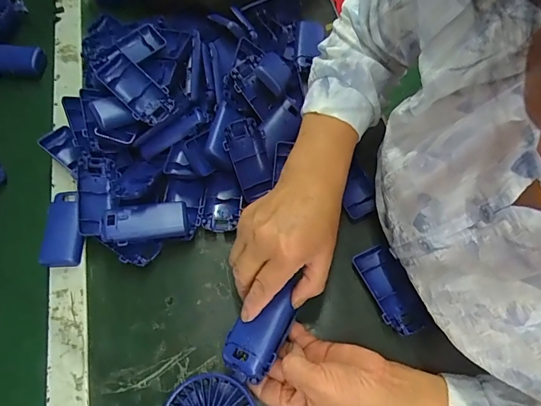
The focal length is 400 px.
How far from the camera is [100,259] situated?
1.479ft

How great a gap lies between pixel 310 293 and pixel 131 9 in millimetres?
477

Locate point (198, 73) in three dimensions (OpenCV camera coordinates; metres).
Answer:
(-0.093, -0.169, 0.521)

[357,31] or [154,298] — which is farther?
[154,298]

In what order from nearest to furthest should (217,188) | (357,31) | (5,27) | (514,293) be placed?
(514,293), (357,31), (217,188), (5,27)

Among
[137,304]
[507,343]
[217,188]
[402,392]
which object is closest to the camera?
[507,343]

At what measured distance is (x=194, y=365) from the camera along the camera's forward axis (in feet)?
1.329

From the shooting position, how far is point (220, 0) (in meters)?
0.596

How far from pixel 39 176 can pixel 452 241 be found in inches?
20.82

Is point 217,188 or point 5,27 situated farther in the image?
point 5,27

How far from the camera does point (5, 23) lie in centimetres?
56.0

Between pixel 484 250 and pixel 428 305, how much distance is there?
0.082 metres

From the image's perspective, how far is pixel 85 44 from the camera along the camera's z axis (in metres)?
0.552

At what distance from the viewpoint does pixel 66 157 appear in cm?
49.2

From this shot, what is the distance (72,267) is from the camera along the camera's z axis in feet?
1.460

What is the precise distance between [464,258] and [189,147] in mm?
295

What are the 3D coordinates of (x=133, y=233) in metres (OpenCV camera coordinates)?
(-0.148, 0.032, 0.431)

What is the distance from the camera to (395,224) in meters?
0.368

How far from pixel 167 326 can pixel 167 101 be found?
10.01 inches

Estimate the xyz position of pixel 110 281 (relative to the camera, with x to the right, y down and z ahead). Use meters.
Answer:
(-0.176, 0.086, 0.441)

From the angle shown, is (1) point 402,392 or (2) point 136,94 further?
(2) point 136,94

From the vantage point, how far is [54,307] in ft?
1.395

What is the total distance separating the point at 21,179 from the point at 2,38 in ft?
0.655
